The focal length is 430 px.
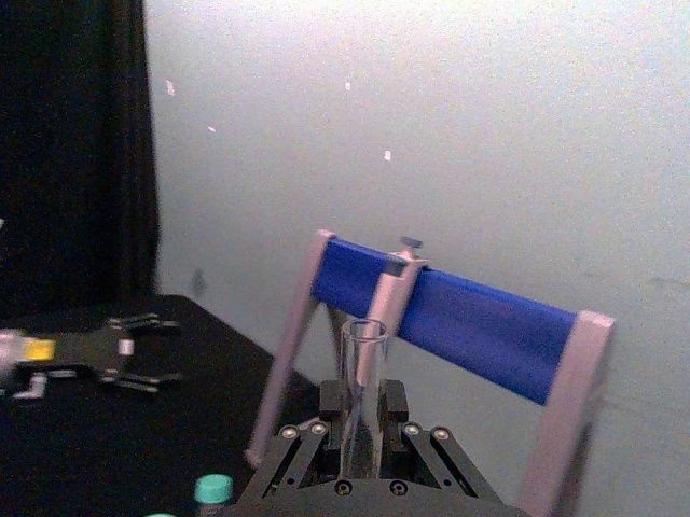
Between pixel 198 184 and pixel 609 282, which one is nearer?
pixel 609 282

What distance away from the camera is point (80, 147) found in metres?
0.91

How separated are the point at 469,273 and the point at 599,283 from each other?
12.8cm

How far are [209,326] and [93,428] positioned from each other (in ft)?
1.08

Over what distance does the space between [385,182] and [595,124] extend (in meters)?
0.24

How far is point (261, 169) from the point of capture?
28.19 inches

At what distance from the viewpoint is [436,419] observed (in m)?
0.52

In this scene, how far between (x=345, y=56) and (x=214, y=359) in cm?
51.2

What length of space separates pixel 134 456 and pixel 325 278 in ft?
0.98

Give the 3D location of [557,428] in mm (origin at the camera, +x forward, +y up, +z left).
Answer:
(284, -115, -145)

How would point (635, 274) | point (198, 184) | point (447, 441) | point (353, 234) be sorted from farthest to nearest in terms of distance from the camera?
1. point (198, 184)
2. point (353, 234)
3. point (635, 274)
4. point (447, 441)

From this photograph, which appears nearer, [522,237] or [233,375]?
[522,237]

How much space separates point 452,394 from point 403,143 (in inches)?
11.96

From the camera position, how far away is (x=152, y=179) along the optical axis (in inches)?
39.63

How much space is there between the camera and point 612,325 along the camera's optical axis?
0.28 meters

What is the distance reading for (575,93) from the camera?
370 mm

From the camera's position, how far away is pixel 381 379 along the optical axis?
0.14 meters

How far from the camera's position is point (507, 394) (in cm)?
45.3

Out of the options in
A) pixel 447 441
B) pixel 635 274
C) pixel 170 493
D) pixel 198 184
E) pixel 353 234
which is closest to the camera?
pixel 447 441

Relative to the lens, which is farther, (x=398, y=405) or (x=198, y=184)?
(x=198, y=184)

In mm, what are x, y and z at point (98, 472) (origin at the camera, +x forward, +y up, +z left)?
(450, -229, 261)

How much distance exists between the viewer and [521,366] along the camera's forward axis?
1.014ft

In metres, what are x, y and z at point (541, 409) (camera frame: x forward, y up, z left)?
(0.429, -0.154, -0.203)
